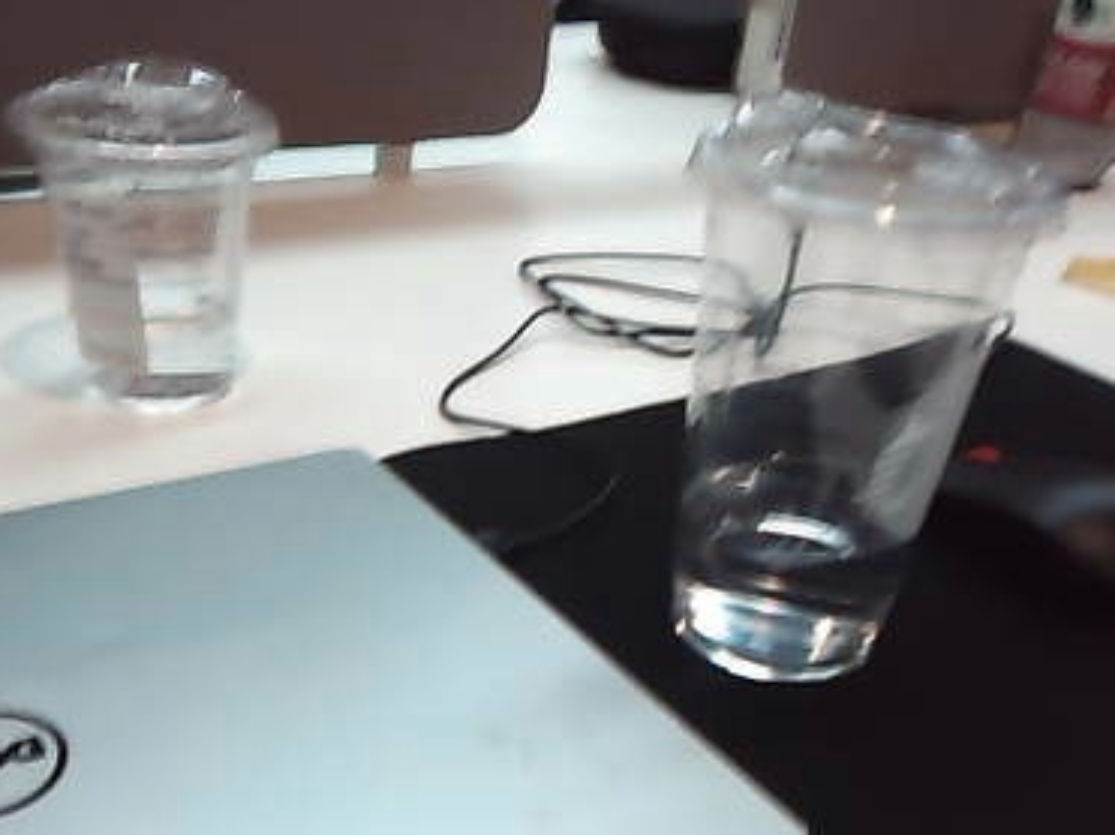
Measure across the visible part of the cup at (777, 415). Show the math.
True span ≈ 15.8 cm
Edge pixels: (682, 637), (904, 121)
Span in the image = √((904 − 682)² + (637 − 121)²) = 562 px
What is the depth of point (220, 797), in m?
0.32
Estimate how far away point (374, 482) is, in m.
0.46
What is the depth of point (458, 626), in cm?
38.6
